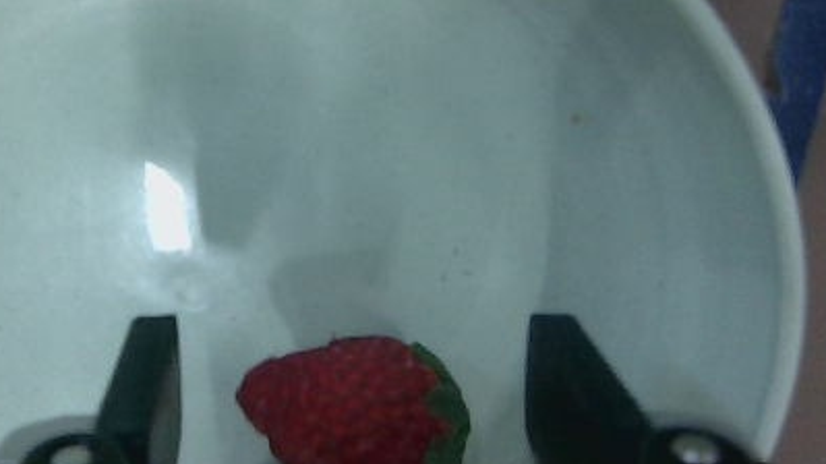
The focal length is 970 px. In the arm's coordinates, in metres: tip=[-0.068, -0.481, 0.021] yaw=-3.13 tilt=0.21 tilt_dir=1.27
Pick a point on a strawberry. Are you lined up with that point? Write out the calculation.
Strawberry: at (363, 421)
Going straight down, the gripper lands at: (357, 313)
Error right in the picture ≈ 0.001 m
Error up in the picture ≈ -0.012 m
Picture right, in the arm's axes = (cos(yaw), sin(yaw)) = (cos(-3.13), sin(-3.13)) = (-1.000, -0.012)
Picture up, in the arm's axes = (-sin(yaw), cos(yaw)) = (0.012, -1.000)
Move = error right × picture right + error up × picture up = 0.001 × (-1.000, -0.012) + (-0.012) × (0.012, -1.000) = (-0.001, 0.012) m
Goal = tip + move = (-0.068, -0.481) + (-0.001, 0.012) = (-0.069, -0.469) m
Distance to move = √((-0.001)² + 0.012²) = 0.012 m
Lined up (within 0.02 m)? 0.012 < 0.02, so yes
